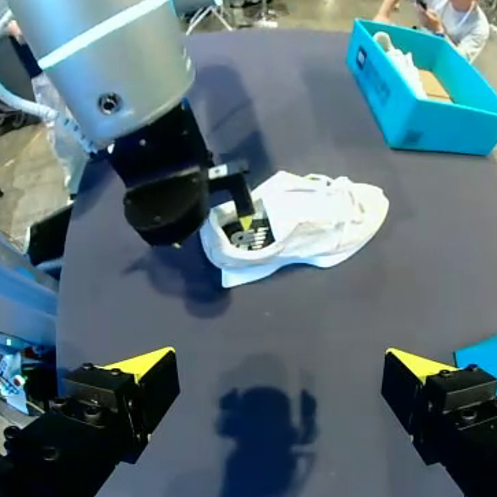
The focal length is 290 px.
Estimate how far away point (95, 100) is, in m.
0.129
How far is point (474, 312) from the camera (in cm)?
41.3
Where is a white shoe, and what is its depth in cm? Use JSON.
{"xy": [322, 217], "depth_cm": 34.7}
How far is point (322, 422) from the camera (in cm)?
34.2
